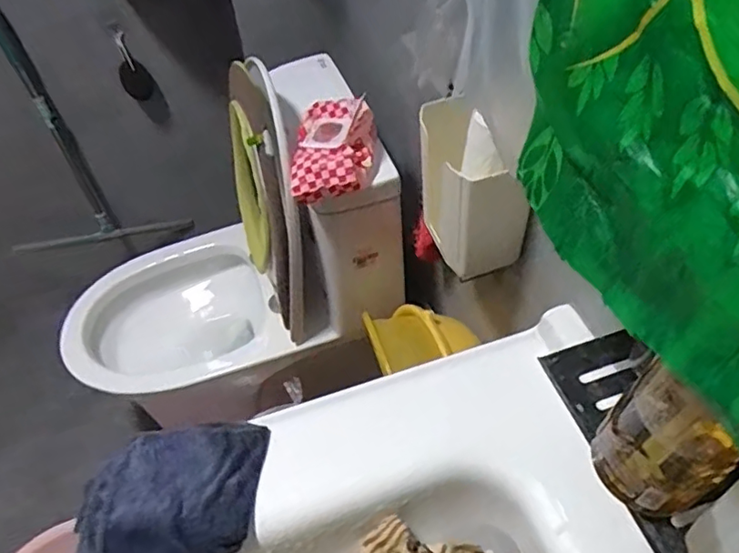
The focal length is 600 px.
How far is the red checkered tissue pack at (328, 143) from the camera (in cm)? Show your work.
Opposite edges: (333, 99), (333, 196)
Real size ≈ 14.7 cm
Apparent size = 196 - 99 = 97 px
Distance = focal length · real size / apparent size = 600 · 14.7 / 97 = 90.9 cm
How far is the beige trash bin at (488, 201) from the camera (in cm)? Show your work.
Opposite edges: (424, 103), (503, 267)
Real size ≈ 21.1 cm
Apparent size = √((503 - 424)² + (267 - 103)²) = 182 px
Distance = focal length · real size / apparent size = 600 · 21.1 / 182 = 69.6 cm
